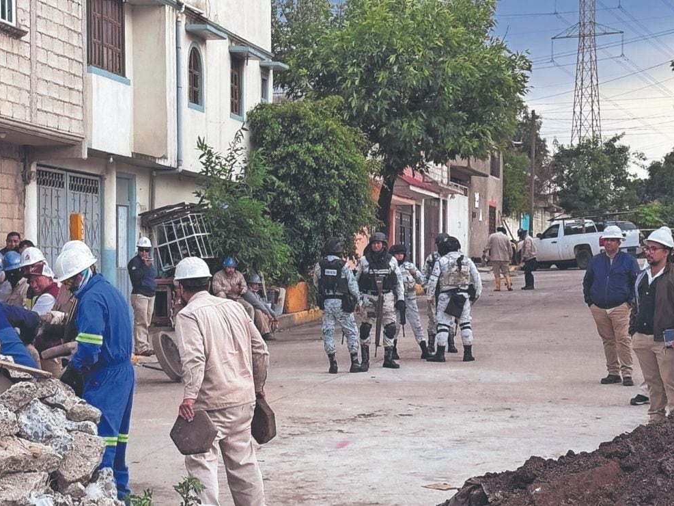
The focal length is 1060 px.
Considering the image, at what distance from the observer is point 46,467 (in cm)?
588

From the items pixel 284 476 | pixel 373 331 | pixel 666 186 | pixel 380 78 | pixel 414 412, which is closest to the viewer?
pixel 284 476

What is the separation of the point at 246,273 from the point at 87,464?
12.9m

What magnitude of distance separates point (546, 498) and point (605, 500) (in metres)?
0.32

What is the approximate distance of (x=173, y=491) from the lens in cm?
768

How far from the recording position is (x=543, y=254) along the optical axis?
41659 mm

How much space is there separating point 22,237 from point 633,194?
170 ft

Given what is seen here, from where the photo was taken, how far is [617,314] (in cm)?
1252

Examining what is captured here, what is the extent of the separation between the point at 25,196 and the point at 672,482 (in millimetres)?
12306

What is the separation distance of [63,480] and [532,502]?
2.69 meters

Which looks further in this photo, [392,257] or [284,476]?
[392,257]

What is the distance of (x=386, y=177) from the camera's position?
2720 cm

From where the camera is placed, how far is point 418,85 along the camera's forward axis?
24.4m

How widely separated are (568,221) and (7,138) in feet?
95.8

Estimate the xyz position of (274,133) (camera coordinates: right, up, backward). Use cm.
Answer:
(-135, 256, -2277)

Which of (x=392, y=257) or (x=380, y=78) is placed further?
(x=380, y=78)

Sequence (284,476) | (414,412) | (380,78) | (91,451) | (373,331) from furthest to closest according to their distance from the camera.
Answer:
1. (380,78)
2. (373,331)
3. (414,412)
4. (284,476)
5. (91,451)

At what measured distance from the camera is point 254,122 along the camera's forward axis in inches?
913

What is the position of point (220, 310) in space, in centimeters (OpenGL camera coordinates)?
(-72, -35, -650)

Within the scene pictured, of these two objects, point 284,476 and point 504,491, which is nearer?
point 504,491

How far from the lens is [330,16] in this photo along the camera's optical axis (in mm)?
28020

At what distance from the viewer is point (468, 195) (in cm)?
4974

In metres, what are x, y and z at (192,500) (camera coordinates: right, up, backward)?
(-0.83, -1.42, -6.09)
